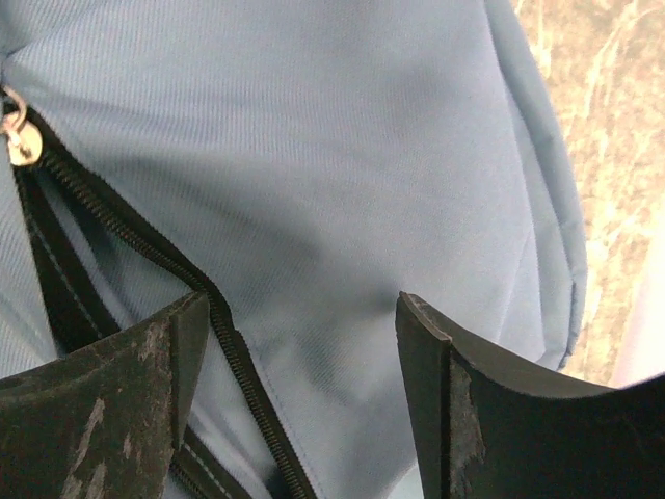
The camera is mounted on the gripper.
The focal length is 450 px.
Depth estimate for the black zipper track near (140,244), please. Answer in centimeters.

13.1 cm

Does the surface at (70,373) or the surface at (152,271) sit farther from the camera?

The surface at (152,271)

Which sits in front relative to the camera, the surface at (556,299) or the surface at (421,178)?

The surface at (421,178)

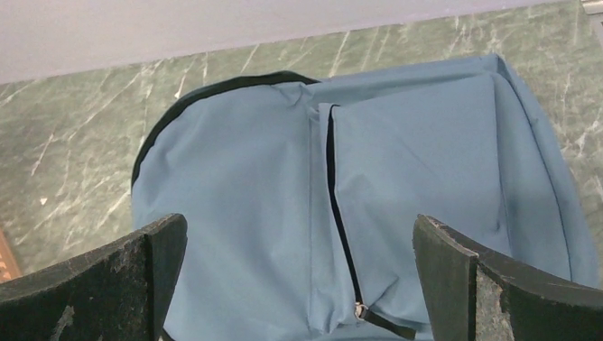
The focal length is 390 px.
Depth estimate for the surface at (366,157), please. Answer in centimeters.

34.5 cm

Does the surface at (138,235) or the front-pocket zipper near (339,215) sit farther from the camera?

The front-pocket zipper near (339,215)

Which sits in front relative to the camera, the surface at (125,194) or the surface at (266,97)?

The surface at (266,97)

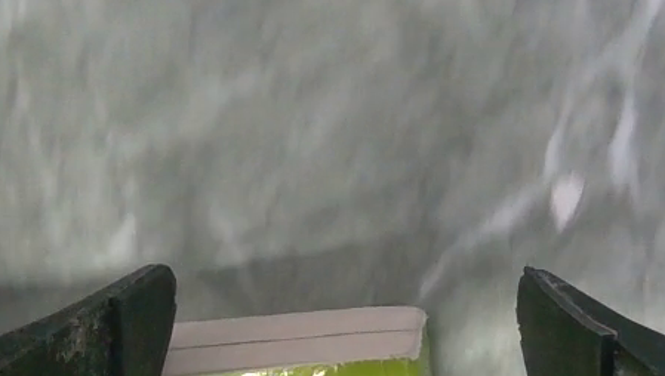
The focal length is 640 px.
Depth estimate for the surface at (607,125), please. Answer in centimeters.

14.2 cm

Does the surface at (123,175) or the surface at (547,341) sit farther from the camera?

The surface at (123,175)

